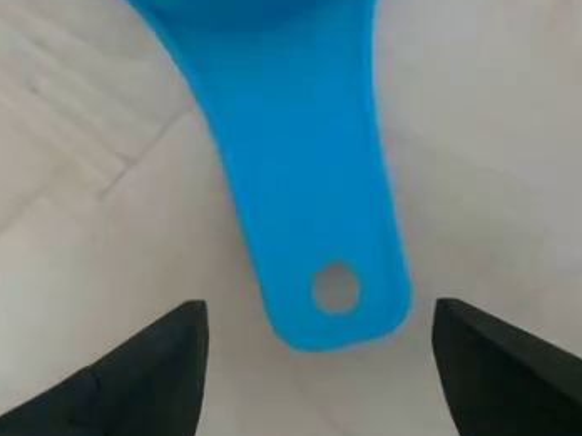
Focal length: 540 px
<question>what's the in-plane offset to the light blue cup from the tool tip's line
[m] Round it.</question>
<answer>0.01 left / 0.05 up</answer>
